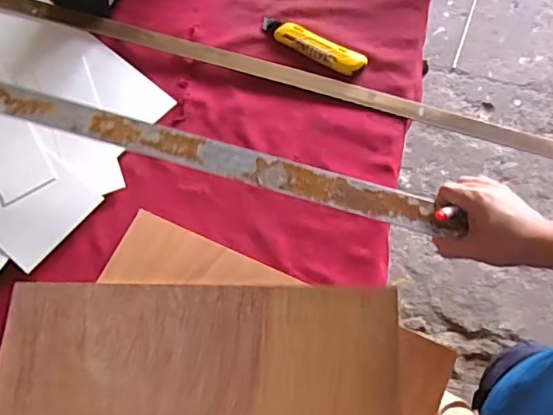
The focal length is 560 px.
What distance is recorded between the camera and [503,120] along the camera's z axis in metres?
1.532

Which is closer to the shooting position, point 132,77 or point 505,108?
point 132,77

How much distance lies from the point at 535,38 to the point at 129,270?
4.747 ft

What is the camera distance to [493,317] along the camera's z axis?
1.343m

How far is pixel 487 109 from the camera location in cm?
153.2

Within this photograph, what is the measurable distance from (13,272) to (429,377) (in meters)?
0.476

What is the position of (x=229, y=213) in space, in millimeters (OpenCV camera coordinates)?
(-54, 7, 674)

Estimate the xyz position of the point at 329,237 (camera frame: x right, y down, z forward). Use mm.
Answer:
(64, 34, 649)

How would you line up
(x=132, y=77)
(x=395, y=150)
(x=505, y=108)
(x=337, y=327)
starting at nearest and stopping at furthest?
(x=337, y=327), (x=395, y=150), (x=132, y=77), (x=505, y=108)

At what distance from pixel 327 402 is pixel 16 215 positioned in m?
0.417

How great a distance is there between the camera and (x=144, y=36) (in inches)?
29.76

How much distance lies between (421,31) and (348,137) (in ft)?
0.635

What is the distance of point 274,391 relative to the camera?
0.593m

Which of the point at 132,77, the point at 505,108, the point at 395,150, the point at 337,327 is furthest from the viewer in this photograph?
the point at 505,108

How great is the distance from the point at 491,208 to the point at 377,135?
0.186m

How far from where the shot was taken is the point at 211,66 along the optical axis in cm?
73.6

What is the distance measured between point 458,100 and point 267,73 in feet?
3.206

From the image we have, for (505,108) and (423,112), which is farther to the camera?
(505,108)

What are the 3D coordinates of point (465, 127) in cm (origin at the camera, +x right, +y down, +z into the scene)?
(23.7, -10.0, 67.6)

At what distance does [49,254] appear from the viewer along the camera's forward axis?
0.668m

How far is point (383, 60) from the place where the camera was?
72.6 cm

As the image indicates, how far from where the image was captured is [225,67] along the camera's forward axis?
732 millimetres

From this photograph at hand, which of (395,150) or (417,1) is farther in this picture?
(417,1)
